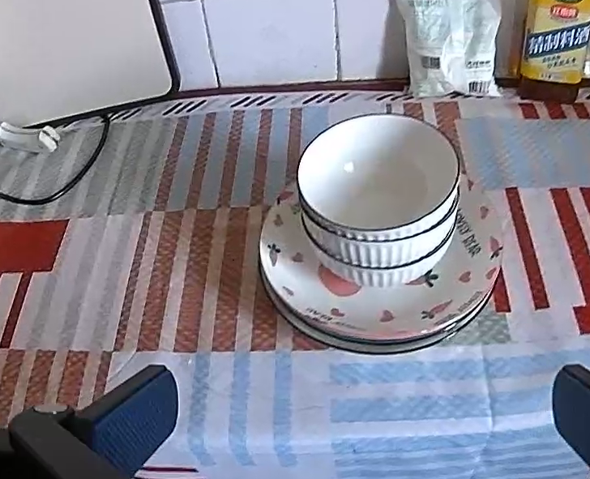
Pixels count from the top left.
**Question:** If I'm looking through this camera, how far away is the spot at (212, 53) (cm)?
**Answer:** About 69.8 cm from the camera.

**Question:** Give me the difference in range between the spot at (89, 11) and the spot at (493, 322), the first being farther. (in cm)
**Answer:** Around 15.0 cm deeper.

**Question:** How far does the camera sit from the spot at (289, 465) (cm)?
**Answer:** It's 45.1 cm away.

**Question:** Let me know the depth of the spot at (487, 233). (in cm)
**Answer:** Around 47.9 cm.

